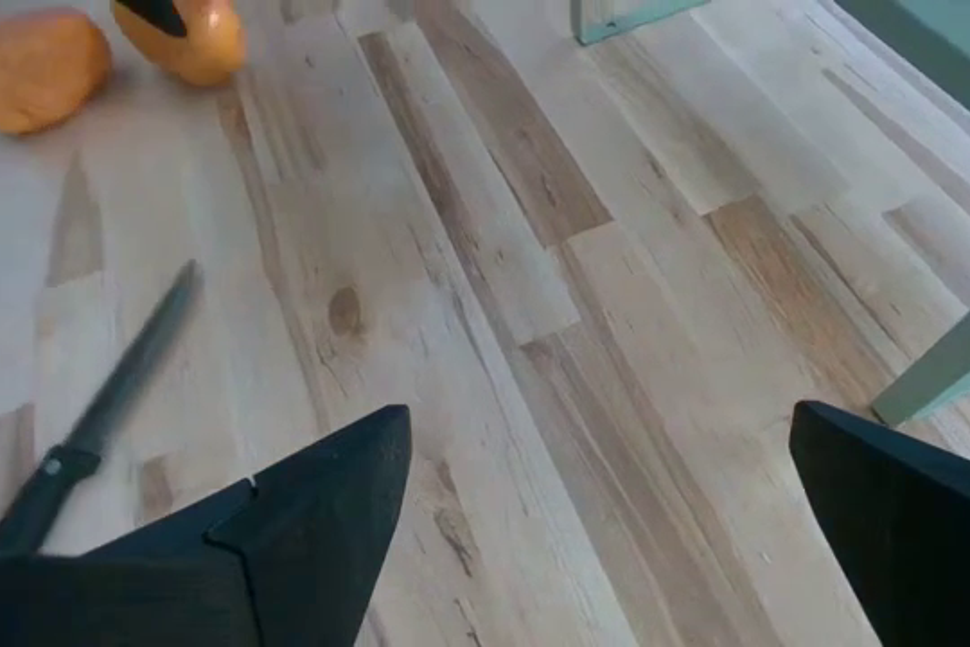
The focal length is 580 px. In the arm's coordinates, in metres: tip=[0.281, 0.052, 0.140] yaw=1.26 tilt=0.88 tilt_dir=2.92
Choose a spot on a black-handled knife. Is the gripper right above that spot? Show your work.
Black-handled knife: at (69, 464)
Going straight down, the gripper lands at: (621, 552)
Offset right in the image ≈ -0.247 m
Offset up in the image ≈ 0.034 m
Image right, in the arm's axes = (cos(yaw), sin(yaw)) = (cos(1.26), sin(1.26)) = (0.306, 0.952)
Image up, in the arm's axes = (-sin(yaw), cos(yaw)) = (-0.952, 0.306)
Move = offset right · image right + offset up · image up = -0.247 · (0.306, 0.952) + 0.034 · (-0.952, 0.306) = (-0.108, -0.225) m
Goal = tip + move = (0.281, 0.052) + (-0.108, -0.225) = (0.173, -0.173) m
Length of the move = √((-0.108)² + (-0.225)²) = 0.250 m
Lined up (within 0.02 m)? 0.250 ≥ 0.02, so no
